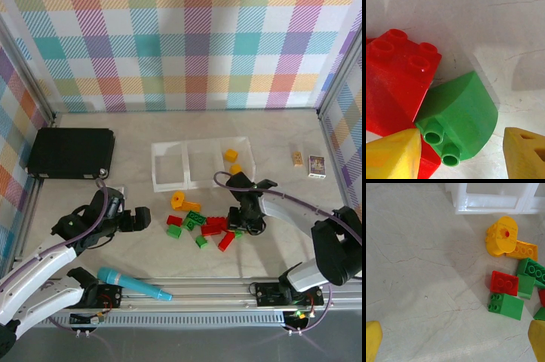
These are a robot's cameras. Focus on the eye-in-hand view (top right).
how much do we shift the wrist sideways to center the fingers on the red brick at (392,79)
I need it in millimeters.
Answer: Left by 28 millimeters.
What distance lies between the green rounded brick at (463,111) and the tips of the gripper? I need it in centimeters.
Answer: 1.3 centimeters.
